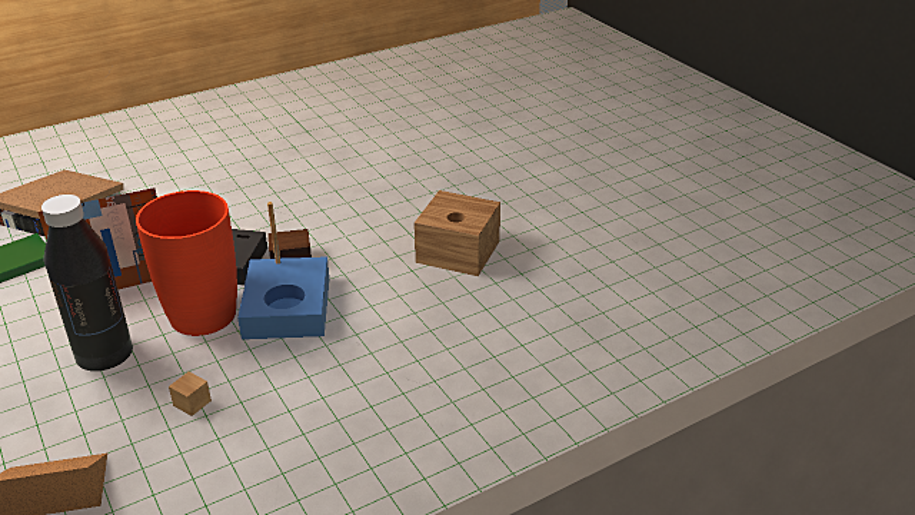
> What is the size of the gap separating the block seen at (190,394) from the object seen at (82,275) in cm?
8.1
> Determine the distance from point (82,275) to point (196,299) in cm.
10.4
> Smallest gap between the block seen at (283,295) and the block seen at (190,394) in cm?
7.5
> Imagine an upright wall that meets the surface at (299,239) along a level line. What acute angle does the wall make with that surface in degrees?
89
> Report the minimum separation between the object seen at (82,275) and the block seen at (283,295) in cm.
9.8
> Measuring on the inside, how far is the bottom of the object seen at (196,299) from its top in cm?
11.2
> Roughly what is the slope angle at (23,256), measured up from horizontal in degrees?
1
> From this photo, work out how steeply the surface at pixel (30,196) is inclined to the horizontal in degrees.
12
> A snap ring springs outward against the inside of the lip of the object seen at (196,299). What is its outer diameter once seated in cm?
7.6
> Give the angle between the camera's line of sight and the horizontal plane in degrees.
35
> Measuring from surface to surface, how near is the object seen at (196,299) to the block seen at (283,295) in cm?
0.6
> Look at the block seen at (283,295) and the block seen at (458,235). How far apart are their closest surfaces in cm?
9.0
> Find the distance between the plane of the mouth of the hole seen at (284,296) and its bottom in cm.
1.6
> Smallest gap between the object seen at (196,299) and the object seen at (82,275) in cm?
3.0
